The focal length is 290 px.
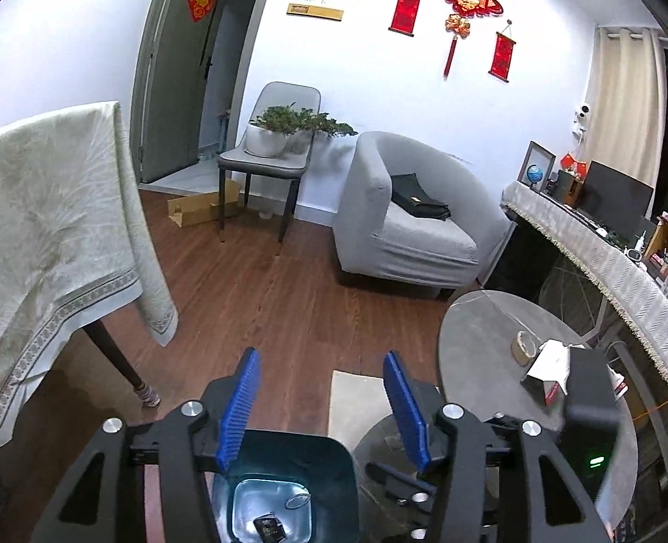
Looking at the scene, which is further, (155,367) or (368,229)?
(368,229)

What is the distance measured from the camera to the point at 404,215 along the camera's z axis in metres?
1.186

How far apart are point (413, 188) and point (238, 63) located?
2647 millimetres

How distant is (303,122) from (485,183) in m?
1.165

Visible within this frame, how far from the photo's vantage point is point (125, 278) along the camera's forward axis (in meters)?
0.324

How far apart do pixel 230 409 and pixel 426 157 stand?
1.609 m

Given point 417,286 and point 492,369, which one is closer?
point 492,369

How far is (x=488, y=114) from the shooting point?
132.9 cm

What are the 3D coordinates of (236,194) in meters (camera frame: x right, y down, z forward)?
(-0.576, -0.462, 1.576)

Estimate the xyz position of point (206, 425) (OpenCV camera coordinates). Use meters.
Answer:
(-0.042, 0.051, 0.077)

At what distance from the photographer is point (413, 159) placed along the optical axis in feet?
4.718

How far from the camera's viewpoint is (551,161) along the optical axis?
138.8cm

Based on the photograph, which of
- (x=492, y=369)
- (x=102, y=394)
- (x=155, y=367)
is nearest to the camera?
(x=492, y=369)

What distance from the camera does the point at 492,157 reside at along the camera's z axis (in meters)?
1.471

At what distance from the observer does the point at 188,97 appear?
74.01 inches

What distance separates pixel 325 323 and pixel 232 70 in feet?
9.807

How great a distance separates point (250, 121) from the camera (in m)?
1.213
